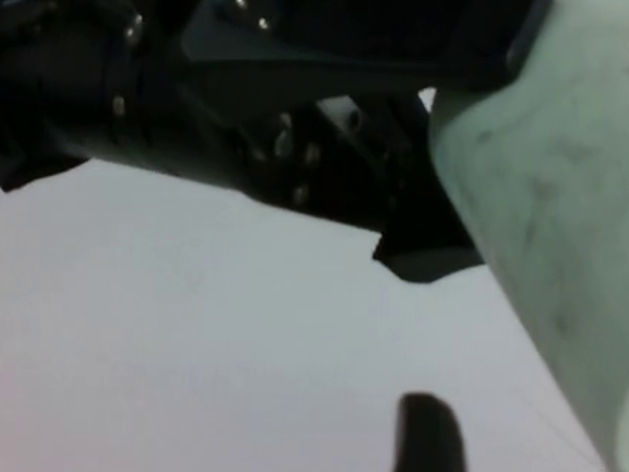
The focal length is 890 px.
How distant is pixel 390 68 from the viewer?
17.7 cm

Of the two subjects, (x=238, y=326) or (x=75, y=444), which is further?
(x=75, y=444)

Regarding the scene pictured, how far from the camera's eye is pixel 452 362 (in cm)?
66.1

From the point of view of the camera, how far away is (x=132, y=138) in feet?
0.893

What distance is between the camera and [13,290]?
0.747 metres

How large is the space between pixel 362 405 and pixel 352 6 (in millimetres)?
543

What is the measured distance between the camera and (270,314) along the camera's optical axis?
0.710 m

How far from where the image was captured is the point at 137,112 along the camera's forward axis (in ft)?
0.864

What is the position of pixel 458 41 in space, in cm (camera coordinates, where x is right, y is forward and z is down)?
(2.7, 17.0, -3.7)

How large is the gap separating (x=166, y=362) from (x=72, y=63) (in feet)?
1.660

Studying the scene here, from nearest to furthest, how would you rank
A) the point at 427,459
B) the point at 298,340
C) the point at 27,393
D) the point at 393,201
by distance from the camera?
the point at 427,459, the point at 393,201, the point at 298,340, the point at 27,393

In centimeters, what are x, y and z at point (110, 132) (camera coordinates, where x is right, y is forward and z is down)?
(-6.4, 27.8, -3.3)

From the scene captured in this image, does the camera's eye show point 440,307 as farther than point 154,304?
No

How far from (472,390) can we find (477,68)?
521mm

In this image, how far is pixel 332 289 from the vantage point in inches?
26.97

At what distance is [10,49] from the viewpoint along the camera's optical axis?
291 millimetres

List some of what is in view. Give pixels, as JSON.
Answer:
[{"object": "pale mint-green cup", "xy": [606, 229]}]

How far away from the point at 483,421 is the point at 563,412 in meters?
0.058
